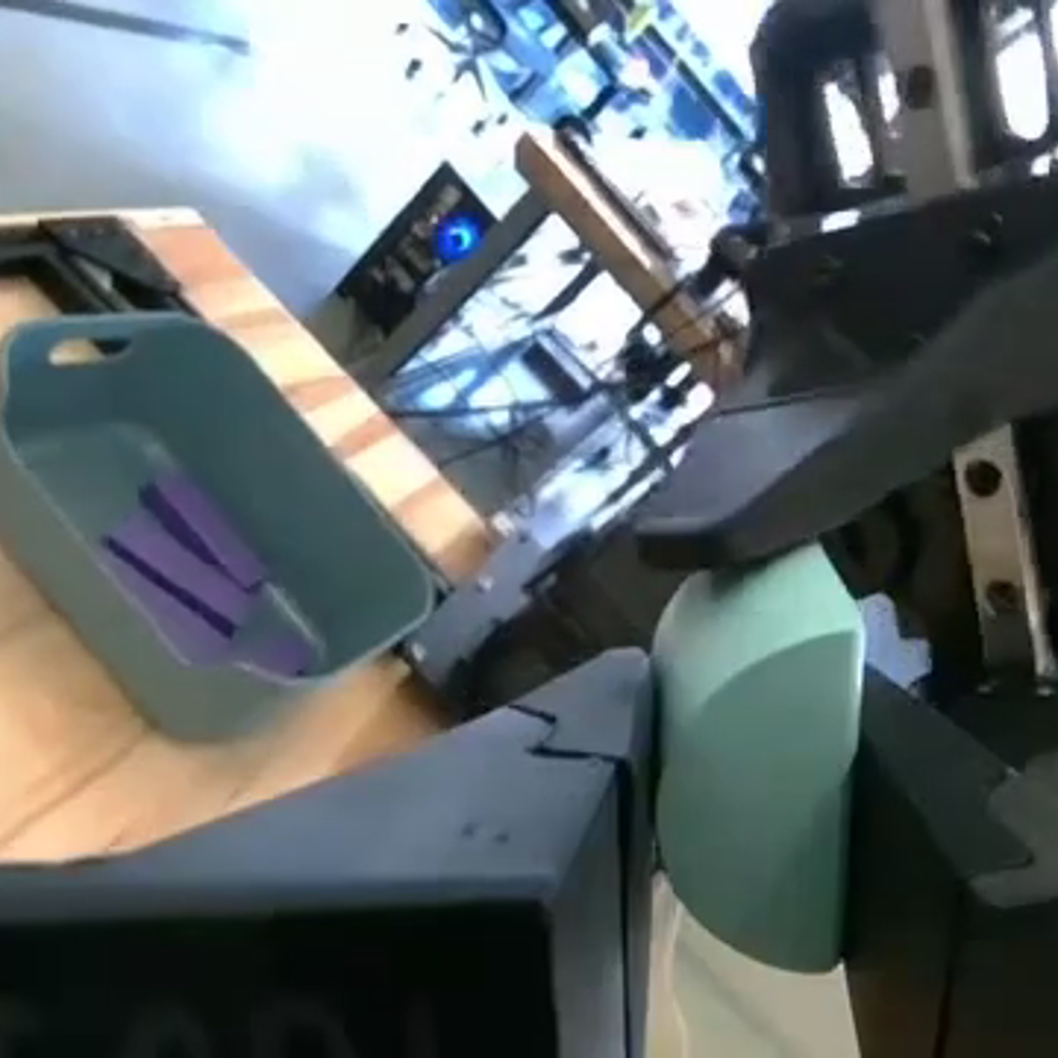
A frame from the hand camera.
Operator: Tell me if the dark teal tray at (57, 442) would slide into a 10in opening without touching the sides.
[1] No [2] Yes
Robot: [2] Yes
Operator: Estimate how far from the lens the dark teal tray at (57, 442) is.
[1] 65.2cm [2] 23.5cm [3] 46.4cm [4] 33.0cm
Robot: [3] 46.4cm
